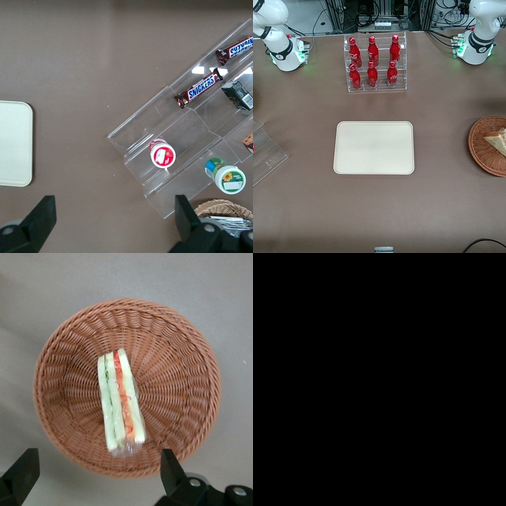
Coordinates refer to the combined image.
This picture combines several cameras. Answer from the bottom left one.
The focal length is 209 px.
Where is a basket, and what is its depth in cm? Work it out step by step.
Position in the image: (180, 360)
Edge pixels: (34, 388), (220, 388)
Size in pixels = 220 - 34 = 186 px
True size: about 29.1 cm
Distance from the camera = focal length * true size / size in pixels = 209 * 29.1 / 186 = 32.7 cm
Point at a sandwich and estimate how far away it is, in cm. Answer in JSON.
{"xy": [120, 404], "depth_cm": 28.7}
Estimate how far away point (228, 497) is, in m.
0.093
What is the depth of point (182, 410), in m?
0.373
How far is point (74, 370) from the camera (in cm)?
36.7
